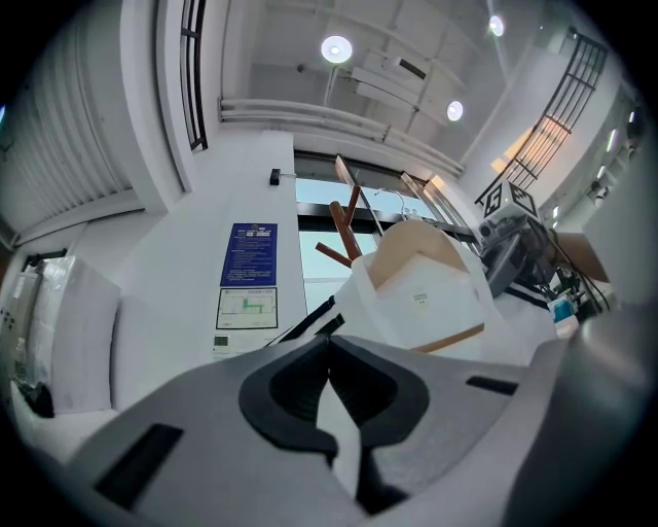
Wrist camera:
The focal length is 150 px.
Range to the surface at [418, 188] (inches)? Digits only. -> 121.8
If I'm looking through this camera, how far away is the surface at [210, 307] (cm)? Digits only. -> 65.0
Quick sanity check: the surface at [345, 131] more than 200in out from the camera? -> no
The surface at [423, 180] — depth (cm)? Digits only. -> 374.8
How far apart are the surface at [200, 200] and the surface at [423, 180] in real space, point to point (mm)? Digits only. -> 4971
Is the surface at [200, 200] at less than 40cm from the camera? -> no
